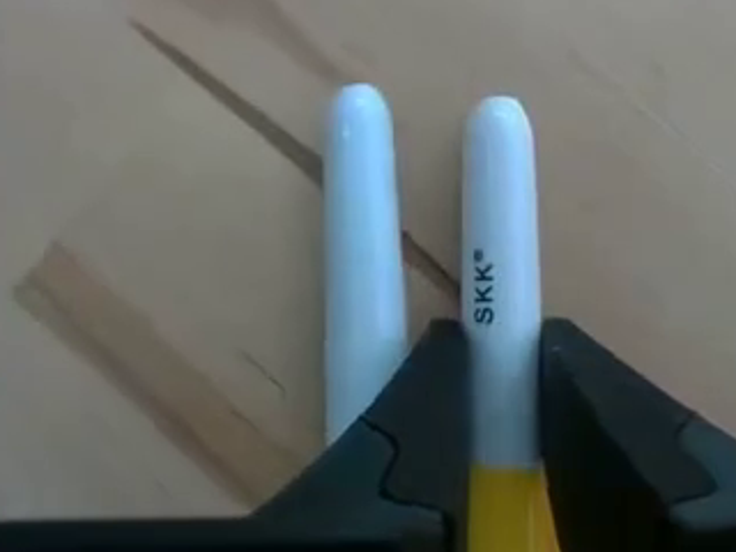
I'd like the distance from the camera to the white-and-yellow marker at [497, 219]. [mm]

98 mm.

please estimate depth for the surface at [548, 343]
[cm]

9.6 cm.

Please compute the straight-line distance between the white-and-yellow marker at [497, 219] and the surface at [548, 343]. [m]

0.017 m.

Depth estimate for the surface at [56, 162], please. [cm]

11.5 cm.

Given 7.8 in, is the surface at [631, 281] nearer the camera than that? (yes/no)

Yes.

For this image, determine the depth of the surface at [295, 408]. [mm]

110 mm.

